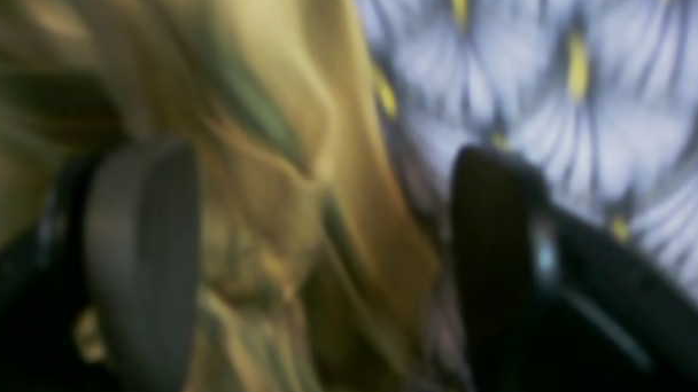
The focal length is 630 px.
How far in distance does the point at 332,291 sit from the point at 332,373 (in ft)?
0.07

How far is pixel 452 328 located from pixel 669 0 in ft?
0.25

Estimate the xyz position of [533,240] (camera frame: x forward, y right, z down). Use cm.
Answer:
(8.2, 2.4, 0.6)

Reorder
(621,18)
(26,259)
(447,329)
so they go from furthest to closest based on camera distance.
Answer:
(447,329), (621,18), (26,259)

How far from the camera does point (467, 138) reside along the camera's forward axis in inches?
5.14

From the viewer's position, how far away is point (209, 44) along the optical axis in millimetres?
129

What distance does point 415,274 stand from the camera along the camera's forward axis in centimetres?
13.8

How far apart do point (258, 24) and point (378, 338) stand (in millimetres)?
72

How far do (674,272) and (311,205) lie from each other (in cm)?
7.1

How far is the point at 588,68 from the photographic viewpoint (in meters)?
0.12

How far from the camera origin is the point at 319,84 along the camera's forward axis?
0.13 meters

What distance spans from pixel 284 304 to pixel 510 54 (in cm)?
6.9

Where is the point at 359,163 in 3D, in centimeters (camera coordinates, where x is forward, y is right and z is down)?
(13.3, 0.2, -0.7)

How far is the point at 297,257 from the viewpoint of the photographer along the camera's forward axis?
13.1cm

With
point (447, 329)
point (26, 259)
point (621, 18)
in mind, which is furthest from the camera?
point (447, 329)

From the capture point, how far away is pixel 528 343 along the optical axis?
0.08 meters

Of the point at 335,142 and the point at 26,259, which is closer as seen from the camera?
the point at 26,259

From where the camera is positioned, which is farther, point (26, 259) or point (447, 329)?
point (447, 329)

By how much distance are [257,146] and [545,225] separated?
65 millimetres

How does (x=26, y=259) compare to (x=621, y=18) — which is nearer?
(x=26, y=259)

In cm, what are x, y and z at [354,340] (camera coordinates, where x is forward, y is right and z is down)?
(13.7, 0.1, 3.2)

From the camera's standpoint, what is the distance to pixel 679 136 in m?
0.12

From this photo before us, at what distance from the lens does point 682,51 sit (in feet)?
0.38
